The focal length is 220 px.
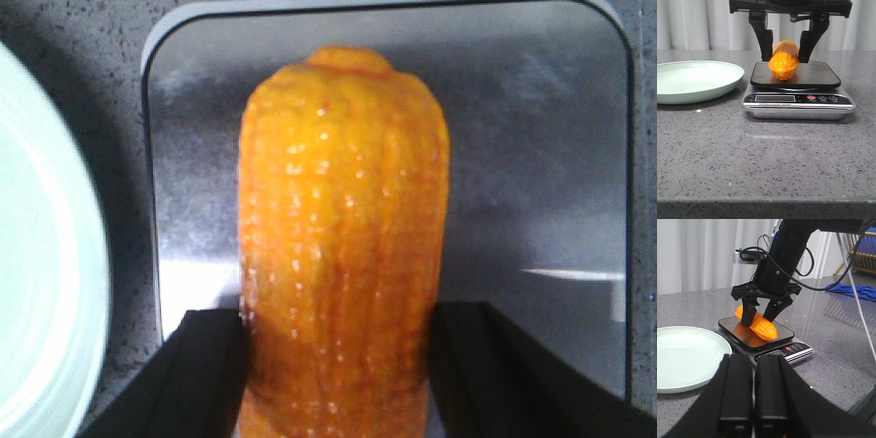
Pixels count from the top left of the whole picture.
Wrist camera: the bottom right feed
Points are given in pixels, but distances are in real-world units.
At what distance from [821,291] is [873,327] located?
1.128 feet

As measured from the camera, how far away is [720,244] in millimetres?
785

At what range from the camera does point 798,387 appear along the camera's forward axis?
82mm

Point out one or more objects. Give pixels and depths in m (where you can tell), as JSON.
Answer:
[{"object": "corn", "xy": [761, 325], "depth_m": 0.451}, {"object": "blue cloth", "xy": [863, 292], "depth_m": 0.972}, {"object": "white cable", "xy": [863, 324]}]

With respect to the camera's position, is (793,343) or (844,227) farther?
(793,343)

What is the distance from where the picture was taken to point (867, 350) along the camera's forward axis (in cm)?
54.8

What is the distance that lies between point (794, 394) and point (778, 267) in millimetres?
325

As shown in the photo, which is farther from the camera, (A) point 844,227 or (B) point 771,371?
(A) point 844,227

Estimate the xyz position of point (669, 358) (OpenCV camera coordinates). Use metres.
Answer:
(-0.180, 0.055, 0.410)

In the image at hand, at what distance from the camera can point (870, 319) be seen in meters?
0.743

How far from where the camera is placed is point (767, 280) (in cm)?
39.5

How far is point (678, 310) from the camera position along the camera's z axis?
2.057 ft

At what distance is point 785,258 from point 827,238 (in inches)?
34.54

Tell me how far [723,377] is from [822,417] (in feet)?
0.137

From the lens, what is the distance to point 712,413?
0.069m

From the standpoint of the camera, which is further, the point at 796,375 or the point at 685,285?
the point at 685,285

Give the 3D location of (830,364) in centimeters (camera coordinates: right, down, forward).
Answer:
(12.9, 7.3, 47.0)

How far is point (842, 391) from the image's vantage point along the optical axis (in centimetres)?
40.0
